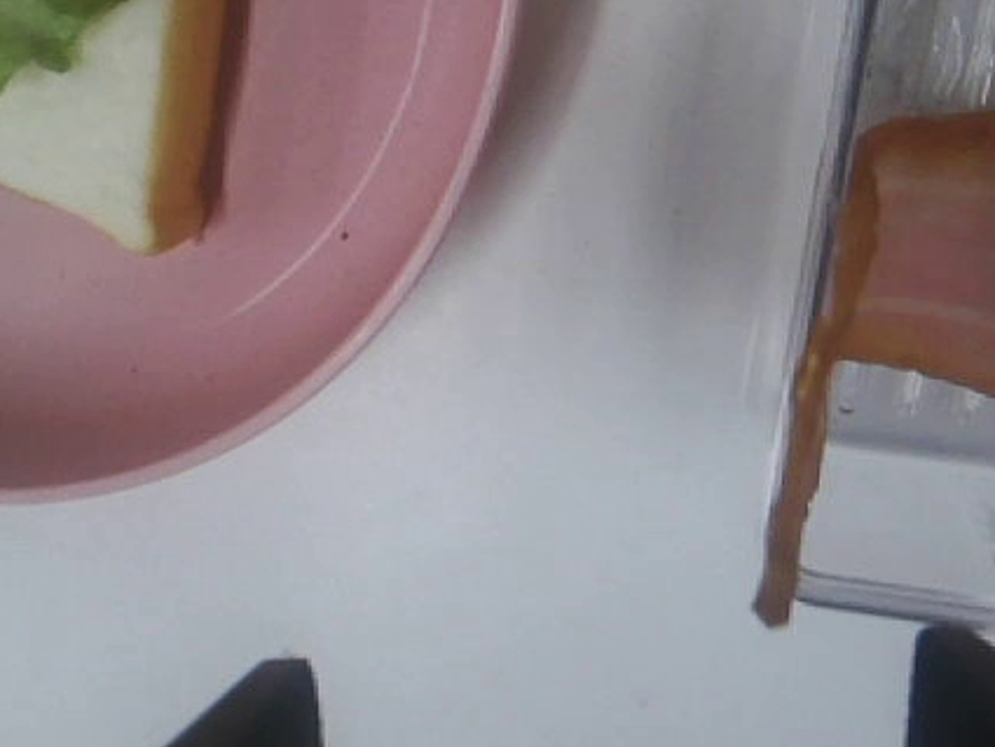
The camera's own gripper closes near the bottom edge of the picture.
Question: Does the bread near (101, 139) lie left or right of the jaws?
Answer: left

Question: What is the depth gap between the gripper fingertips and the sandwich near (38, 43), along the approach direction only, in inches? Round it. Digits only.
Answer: 4

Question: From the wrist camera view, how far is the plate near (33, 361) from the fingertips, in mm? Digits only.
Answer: 157

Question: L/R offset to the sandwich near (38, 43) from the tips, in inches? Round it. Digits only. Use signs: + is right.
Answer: -3

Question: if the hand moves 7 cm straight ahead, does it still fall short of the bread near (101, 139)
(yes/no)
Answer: yes

